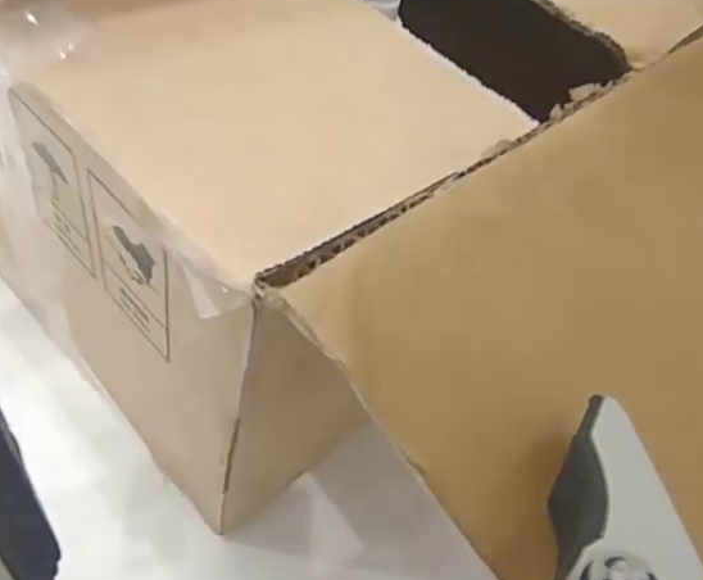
Give me the direct distance from the point at [422, 267] to the point at [225, 276].
a. 4.4 cm b. 6.4 cm
a.
So which is further, the point at [422, 267] or the point at [180, 73]?
a. the point at [180, 73] b. the point at [422, 267]
a.
Is the point at [225, 276] less than 20 cm out from the lens?
a. Yes b. No
a.
Report the depth value at the point at [670, 40].
a. 24.0 cm b. 49.4 cm c. 101.6 cm d. 209.0 cm
a.
